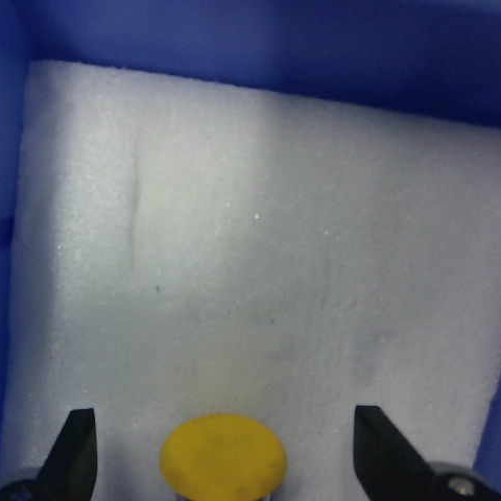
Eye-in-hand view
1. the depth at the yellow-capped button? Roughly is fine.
roughly 15 cm
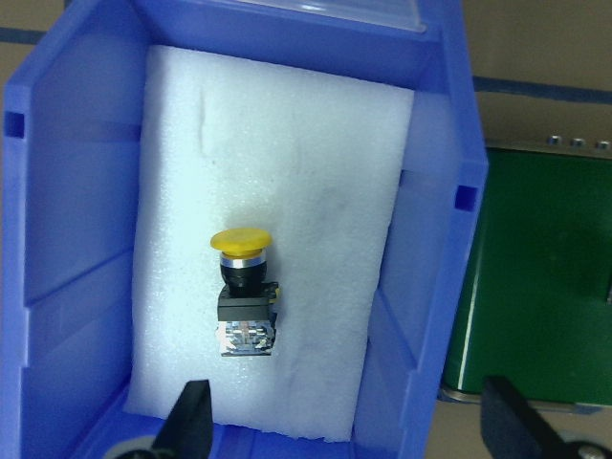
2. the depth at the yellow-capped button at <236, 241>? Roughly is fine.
roughly 27 cm
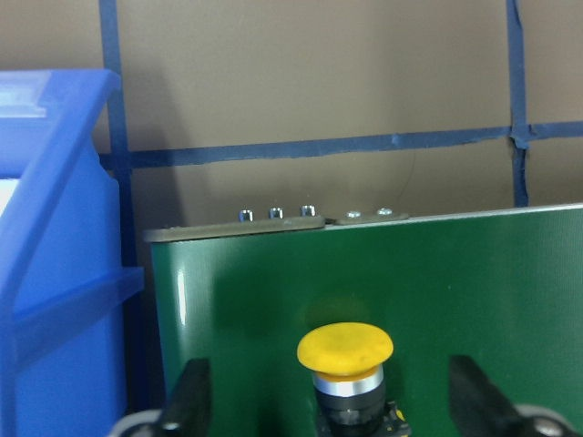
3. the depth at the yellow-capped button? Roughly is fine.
roughly 18 cm
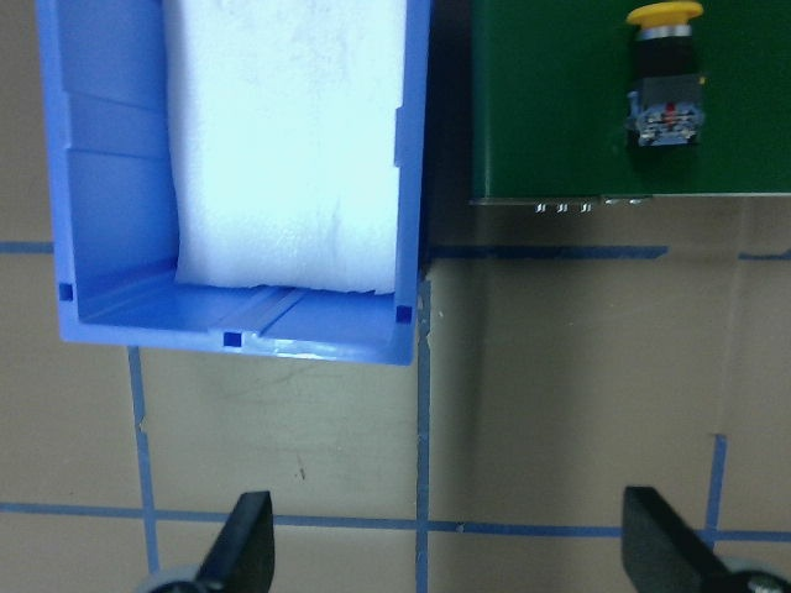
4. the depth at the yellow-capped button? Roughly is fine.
roughly 33 cm
